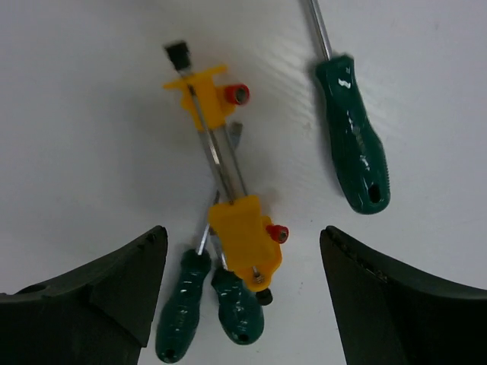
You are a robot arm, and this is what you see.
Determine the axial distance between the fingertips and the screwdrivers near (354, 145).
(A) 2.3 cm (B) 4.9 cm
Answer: (B)
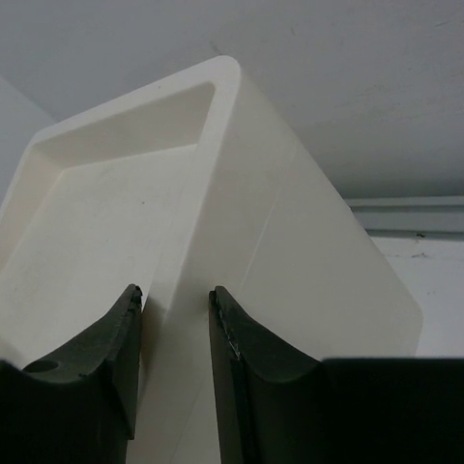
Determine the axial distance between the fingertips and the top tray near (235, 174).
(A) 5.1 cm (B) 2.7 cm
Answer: (B)
